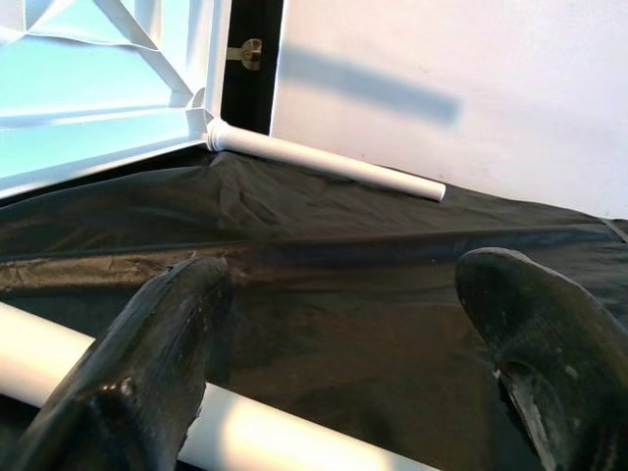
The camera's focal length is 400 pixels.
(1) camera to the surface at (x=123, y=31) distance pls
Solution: Roughly 15.6 in.
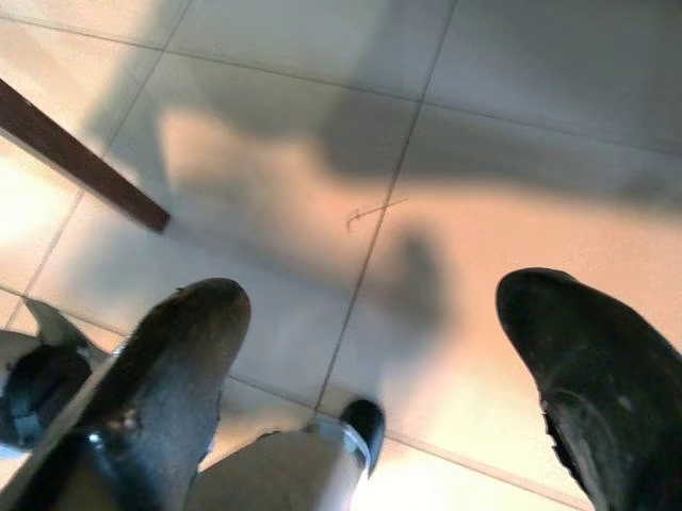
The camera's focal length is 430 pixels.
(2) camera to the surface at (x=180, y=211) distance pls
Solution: Roughly 31.7 in.
